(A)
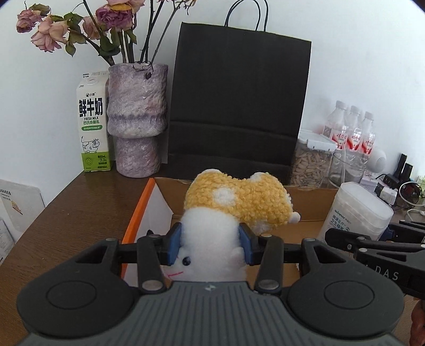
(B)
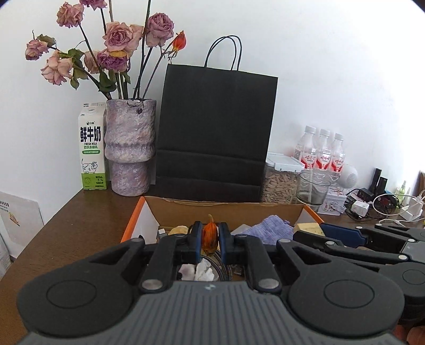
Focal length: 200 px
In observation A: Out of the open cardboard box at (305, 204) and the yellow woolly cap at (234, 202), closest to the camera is the yellow woolly cap.
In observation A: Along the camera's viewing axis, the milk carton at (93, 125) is 37.0 cm out.
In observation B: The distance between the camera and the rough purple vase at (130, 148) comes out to 42.2 cm.
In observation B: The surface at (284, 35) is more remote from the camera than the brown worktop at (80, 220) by 9.2 cm.
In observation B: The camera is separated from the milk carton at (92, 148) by 43.9 cm.
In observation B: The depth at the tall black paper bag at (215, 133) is 43.3 cm.
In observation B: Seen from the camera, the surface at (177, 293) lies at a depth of 5.4 cm.
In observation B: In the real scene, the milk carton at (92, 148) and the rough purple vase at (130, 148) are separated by 12.3 cm, point to point.
